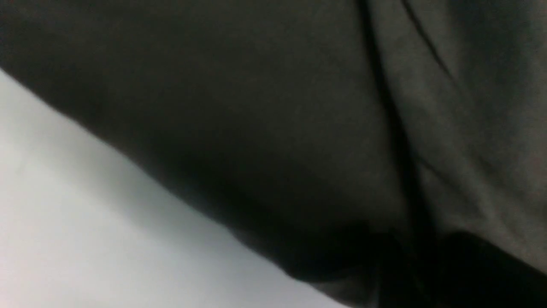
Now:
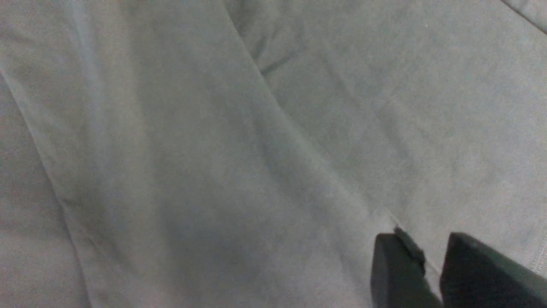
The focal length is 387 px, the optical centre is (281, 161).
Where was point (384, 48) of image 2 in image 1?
out of view
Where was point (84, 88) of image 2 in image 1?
out of view
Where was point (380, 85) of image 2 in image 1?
out of view
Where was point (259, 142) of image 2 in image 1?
out of view
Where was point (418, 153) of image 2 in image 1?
out of view
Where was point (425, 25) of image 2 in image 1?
out of view
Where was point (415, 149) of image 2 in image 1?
out of view
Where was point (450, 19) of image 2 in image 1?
out of view
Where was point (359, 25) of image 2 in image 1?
out of view
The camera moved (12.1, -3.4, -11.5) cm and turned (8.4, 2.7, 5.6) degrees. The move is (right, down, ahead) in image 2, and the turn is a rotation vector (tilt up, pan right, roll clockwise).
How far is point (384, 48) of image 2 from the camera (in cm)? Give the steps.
In image 1: out of view, so can't triangulate
Depth by eye ~ 26.6 cm
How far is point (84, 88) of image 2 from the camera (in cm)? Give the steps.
In image 1: out of view, so can't triangulate
Depth by eye ~ 24.6 cm
